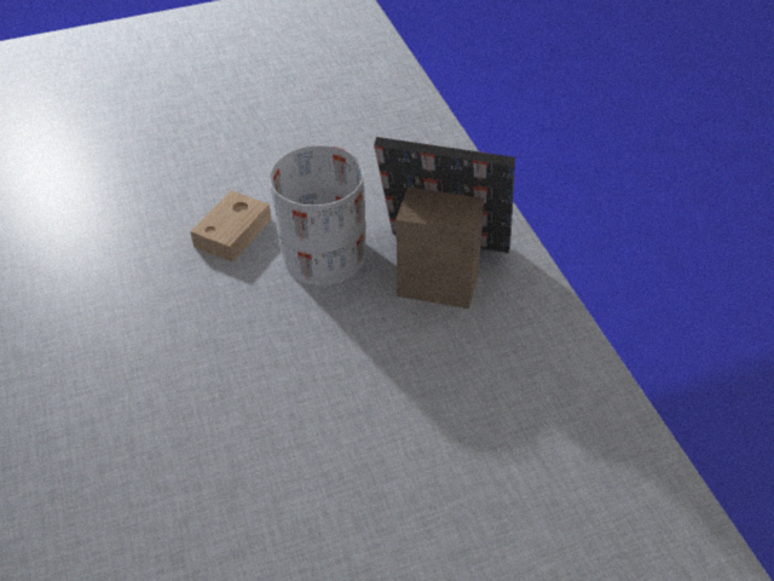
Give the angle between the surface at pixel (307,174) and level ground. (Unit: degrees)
90
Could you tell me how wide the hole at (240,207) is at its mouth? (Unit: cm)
2.1
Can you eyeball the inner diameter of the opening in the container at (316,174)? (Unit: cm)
10.9
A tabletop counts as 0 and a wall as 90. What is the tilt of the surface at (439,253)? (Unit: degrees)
90
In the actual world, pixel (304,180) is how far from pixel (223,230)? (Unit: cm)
12.4
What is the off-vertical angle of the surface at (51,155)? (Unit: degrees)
90
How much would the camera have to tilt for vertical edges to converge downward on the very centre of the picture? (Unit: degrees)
43
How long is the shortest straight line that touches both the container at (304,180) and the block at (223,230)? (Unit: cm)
4.3
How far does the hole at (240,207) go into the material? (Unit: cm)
0.6
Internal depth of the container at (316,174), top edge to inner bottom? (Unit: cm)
13.2
